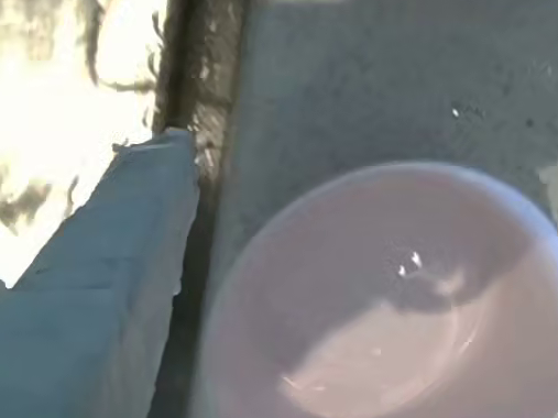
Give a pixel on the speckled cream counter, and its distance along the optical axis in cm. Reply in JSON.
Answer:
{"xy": [434, 68], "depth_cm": 24.1}

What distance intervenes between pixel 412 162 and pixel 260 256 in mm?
60

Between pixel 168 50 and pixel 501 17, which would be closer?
pixel 501 17

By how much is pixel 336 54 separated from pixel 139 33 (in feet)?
0.760

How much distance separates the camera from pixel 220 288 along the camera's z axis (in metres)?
0.246

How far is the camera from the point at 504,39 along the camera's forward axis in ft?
0.790

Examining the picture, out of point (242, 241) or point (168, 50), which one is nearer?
point (242, 241)

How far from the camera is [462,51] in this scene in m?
0.241

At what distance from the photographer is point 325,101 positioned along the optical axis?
0.241m

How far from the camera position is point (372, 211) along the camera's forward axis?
243mm

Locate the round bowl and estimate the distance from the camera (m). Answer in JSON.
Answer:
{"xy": [396, 343], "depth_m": 0.266}

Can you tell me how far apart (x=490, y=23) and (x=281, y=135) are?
0.267ft

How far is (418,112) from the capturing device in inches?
9.61

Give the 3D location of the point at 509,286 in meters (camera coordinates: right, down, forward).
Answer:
(0.083, 0.028, 0.250)

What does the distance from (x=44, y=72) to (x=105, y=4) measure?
2.11 inches

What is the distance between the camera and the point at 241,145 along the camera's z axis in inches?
9.57

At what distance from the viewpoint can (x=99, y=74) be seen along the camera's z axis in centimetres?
44.2

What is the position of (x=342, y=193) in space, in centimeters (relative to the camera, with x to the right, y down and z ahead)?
(2.2, -0.5, 23.8)

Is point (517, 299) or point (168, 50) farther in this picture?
point (168, 50)
